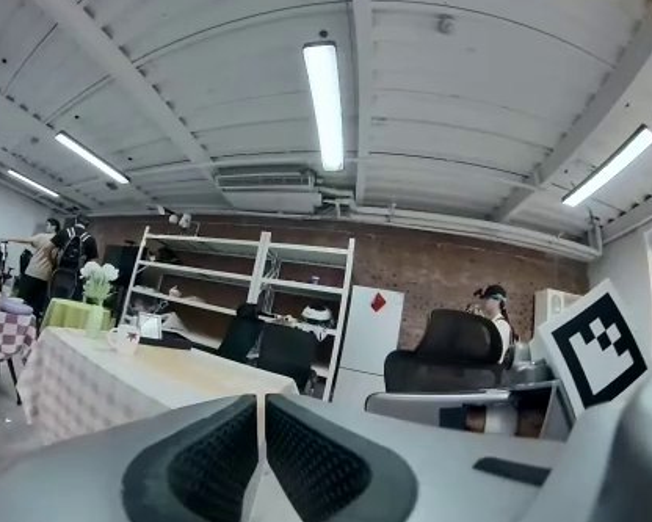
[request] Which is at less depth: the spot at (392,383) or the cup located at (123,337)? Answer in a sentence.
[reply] Pretty sure it's the cup located at (123,337).
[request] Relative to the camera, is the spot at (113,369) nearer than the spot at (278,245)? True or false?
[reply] True
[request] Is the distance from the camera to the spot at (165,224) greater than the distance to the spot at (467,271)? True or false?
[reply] True
